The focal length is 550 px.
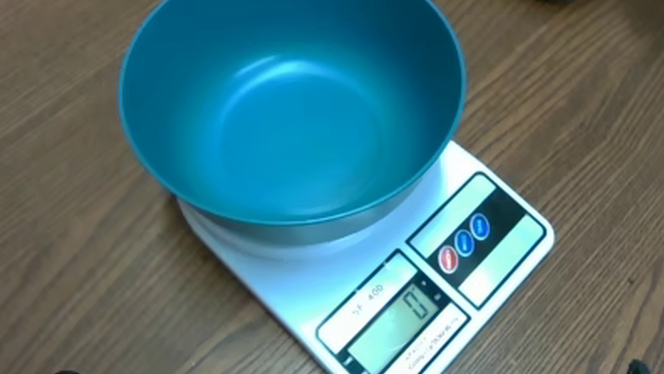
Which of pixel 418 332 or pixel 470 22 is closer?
pixel 418 332

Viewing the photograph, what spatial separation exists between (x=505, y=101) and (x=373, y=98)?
0.105 meters

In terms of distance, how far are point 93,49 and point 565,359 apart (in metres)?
0.388

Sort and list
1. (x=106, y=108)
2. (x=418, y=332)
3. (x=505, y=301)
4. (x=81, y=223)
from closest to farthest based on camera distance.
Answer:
(x=418, y=332) → (x=505, y=301) → (x=81, y=223) → (x=106, y=108)

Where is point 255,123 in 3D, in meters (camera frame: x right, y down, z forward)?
(-0.046, -0.038, 0.334)

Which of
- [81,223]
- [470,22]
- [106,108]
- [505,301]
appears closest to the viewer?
[505,301]

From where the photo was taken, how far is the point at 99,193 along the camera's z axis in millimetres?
357

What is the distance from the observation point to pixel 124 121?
252 millimetres

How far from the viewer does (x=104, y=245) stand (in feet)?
1.109

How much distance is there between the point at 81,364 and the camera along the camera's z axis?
0.302 metres

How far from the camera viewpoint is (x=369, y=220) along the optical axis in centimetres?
25.8

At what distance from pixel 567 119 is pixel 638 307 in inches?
5.35

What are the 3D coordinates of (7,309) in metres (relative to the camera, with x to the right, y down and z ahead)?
(-0.188, 0.071, 0.320)

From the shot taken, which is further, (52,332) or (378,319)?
(52,332)

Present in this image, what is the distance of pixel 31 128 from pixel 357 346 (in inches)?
10.71

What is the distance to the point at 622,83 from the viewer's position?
387mm

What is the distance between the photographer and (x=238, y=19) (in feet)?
1.062

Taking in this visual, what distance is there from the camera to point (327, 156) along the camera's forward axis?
32.6cm

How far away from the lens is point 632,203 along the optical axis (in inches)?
13.29

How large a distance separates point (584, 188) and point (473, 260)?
0.330 ft

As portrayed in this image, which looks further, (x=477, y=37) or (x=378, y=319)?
(x=477, y=37)

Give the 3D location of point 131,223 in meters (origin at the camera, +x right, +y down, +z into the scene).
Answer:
(-0.124, 0.023, 0.345)

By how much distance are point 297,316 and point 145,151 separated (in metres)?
0.113
